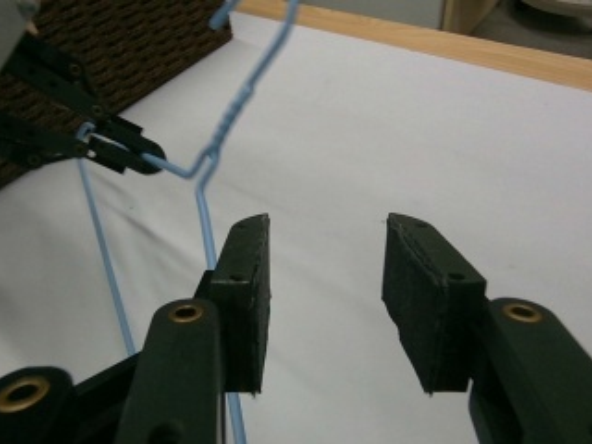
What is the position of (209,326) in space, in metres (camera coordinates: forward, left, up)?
(0.066, 0.014, -0.017)

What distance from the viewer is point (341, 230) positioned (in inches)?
11.52

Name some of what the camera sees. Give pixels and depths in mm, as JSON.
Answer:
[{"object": "basket", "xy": [115, 47], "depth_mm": 399}]

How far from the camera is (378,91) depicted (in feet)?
1.31

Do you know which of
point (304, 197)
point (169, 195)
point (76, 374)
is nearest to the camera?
point (76, 374)

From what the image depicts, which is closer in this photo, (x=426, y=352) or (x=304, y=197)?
(x=426, y=352)

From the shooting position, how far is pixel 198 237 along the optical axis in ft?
1.00

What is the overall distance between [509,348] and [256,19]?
0.58 m

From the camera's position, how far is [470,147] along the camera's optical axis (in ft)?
1.09

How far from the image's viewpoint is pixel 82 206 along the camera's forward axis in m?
0.34

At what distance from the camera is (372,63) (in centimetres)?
43.5

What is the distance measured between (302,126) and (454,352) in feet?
1.07

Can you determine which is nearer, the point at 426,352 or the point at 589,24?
the point at 426,352

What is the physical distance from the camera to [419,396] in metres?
0.21

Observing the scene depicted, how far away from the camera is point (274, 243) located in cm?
29.3

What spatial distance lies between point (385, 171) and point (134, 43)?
0.963 ft

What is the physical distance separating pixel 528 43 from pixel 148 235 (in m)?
1.60

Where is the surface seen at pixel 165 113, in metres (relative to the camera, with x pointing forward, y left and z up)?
(0.423, 0.138, 0.114)
